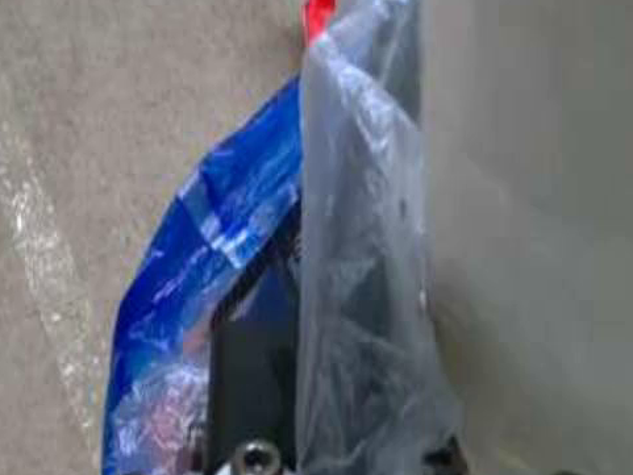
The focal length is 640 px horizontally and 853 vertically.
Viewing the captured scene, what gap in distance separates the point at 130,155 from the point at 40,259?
4.90 inches

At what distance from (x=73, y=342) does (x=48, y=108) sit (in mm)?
194

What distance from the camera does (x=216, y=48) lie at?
0.715m

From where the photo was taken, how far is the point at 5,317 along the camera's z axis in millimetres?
484

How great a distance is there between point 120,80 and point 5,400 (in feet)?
0.934

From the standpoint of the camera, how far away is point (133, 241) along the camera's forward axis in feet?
1.839

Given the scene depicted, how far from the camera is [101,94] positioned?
628mm

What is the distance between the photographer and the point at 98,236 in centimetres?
54.9

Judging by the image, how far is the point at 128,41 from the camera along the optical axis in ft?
2.212

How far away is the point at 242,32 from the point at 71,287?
32.5 centimetres

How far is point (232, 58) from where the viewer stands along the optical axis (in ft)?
2.345

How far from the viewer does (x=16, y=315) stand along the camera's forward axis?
1.600 ft

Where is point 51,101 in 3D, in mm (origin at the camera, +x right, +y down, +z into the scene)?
(-252, -97, 601)

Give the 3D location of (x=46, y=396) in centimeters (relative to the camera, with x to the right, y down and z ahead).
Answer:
(-20.5, 9.0, 46.7)

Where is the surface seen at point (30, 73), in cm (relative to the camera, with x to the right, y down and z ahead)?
(-27.6, -12.0, 60.9)

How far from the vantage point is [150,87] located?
654 millimetres
